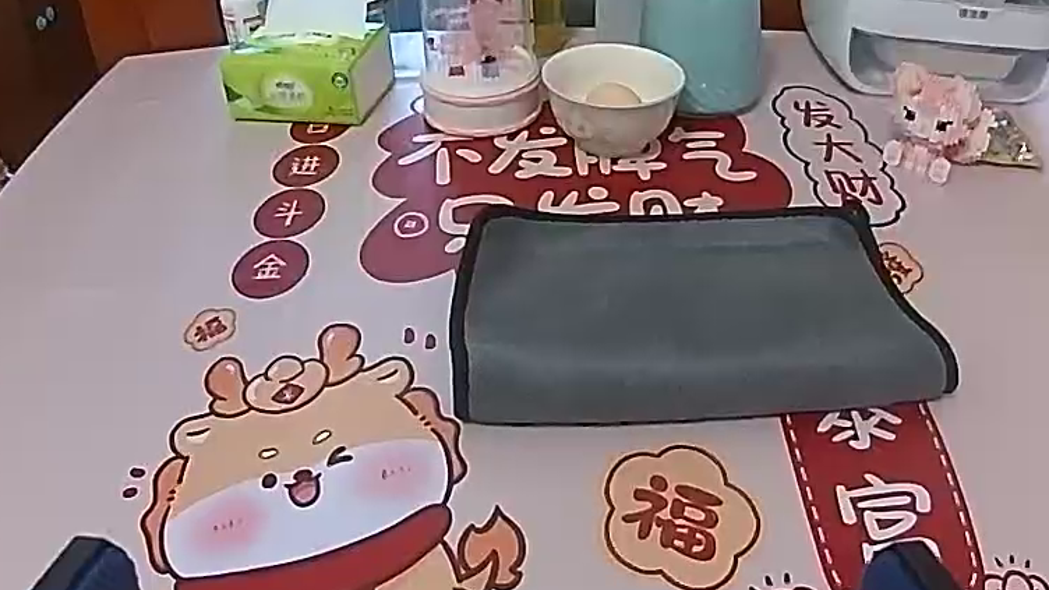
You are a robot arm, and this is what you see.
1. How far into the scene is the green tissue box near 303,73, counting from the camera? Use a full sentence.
From the lens, the green tissue box near 303,73 is about 71.6 centimeters away.
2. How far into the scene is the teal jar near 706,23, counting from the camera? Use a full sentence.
From the lens, the teal jar near 706,23 is about 66.6 centimeters away.
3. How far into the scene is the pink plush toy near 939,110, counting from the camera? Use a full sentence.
From the lens, the pink plush toy near 939,110 is about 61.5 centimeters away.
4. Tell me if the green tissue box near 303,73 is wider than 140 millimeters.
no
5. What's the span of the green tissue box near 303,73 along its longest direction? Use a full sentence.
The longest side of the green tissue box near 303,73 is approximately 15.5 centimeters.
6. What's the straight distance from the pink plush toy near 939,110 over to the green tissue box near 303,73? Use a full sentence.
The segment joining the pink plush toy near 939,110 and the green tissue box near 303,73 has a length of 53.7 centimeters.
